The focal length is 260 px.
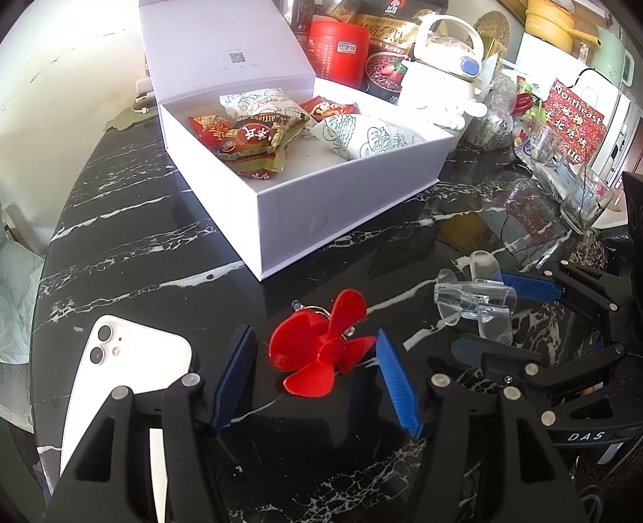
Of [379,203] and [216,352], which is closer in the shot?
[216,352]

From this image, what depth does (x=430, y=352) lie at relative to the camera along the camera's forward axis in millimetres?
132

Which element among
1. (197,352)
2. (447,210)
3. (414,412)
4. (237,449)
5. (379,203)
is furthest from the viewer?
(447,210)

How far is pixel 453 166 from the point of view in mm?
297

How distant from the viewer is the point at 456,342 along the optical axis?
118 mm

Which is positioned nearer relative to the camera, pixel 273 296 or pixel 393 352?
pixel 393 352

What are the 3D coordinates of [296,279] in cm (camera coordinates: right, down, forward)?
(-1.5, 1.0, 15.4)

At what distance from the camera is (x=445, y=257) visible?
18.3 centimetres

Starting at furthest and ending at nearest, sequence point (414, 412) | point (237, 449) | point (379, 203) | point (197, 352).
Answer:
point (379, 203) → point (197, 352) → point (237, 449) → point (414, 412)

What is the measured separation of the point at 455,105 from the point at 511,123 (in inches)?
9.93

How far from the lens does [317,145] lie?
0.26 metres

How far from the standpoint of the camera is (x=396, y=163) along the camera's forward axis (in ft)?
0.56

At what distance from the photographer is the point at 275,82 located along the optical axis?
27.1 cm

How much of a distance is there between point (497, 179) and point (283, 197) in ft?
1.18

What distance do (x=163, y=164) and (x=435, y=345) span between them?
291 millimetres

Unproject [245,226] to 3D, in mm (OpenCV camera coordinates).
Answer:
(-39, -18, 129)

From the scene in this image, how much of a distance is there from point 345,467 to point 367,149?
228mm

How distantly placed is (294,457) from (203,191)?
172 mm

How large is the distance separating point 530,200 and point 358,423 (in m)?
0.41

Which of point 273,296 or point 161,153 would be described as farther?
point 161,153

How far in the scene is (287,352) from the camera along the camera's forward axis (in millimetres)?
99

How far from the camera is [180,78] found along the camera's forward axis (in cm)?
20.3

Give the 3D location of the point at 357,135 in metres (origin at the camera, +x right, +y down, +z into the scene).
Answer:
(0.032, -0.113, 0.209)
